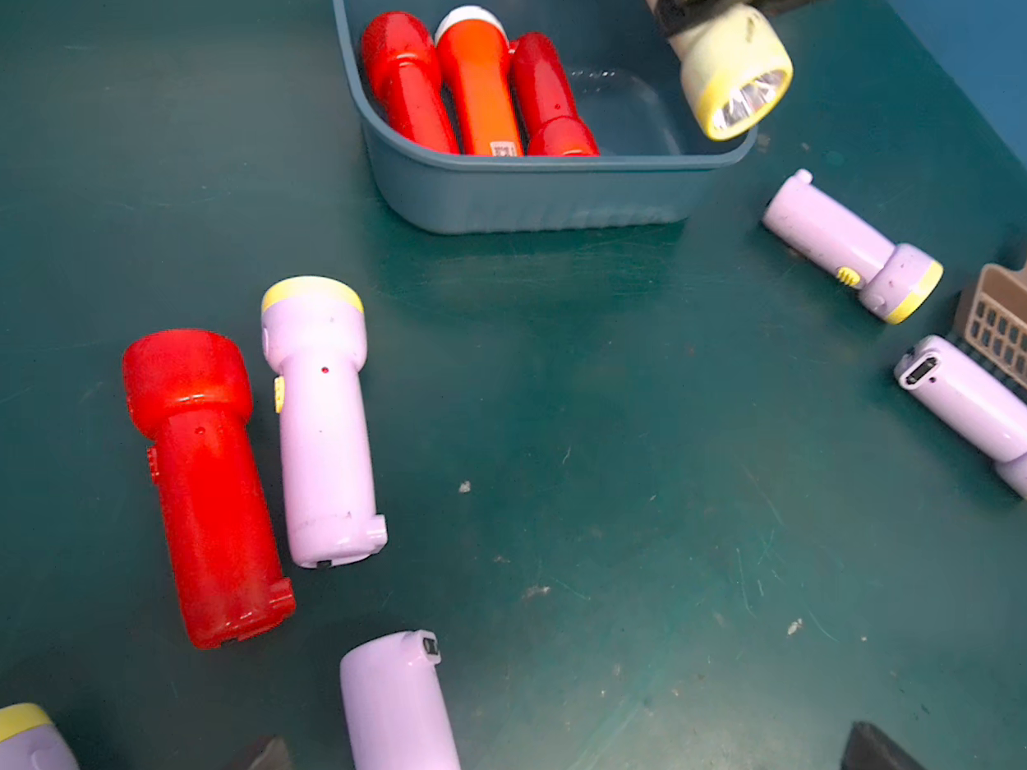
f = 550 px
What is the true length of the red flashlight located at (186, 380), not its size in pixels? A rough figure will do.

The maximum extent of the red flashlight located at (186, 380) is roughly 12cm.

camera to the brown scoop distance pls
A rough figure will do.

From where the picture was taken, the brown scoop is about 41cm away.

